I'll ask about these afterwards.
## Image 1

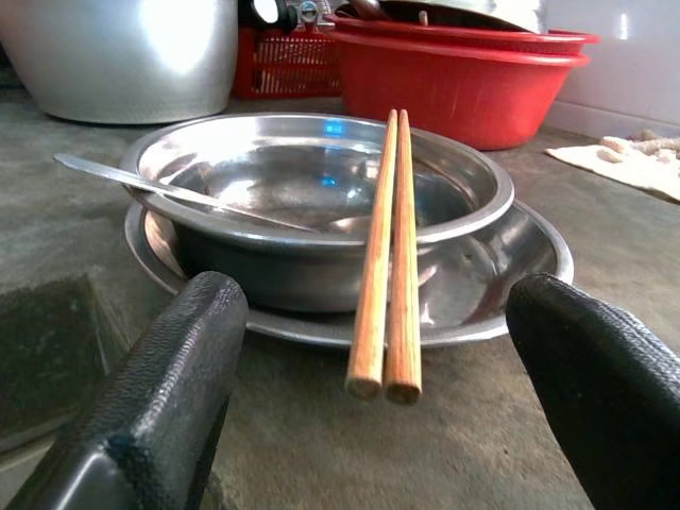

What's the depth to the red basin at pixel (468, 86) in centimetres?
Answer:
36.9
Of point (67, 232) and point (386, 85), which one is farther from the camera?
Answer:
point (386, 85)
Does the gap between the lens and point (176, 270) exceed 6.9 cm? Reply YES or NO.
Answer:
YES
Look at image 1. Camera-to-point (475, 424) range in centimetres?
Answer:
13.3
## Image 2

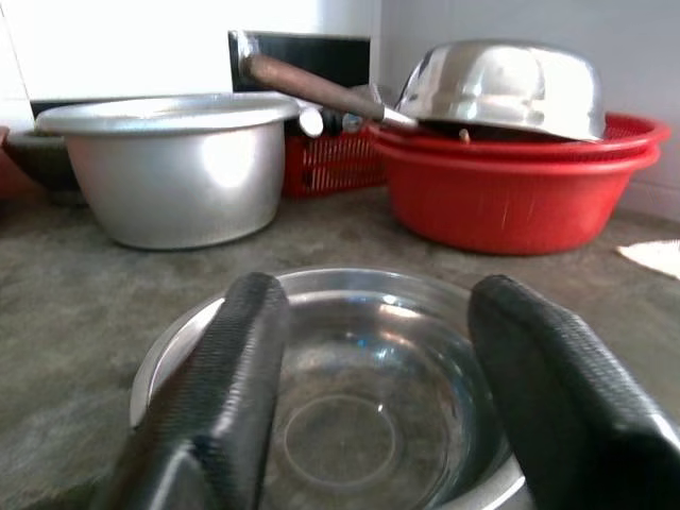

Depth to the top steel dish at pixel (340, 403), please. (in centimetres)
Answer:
21.7
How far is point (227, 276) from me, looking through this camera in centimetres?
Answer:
35.6
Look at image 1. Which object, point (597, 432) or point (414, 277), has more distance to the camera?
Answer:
point (414, 277)
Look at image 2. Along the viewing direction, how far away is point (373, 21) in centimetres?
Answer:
78.7
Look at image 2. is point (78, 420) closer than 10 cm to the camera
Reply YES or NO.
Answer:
NO
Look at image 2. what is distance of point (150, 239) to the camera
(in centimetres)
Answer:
39.1
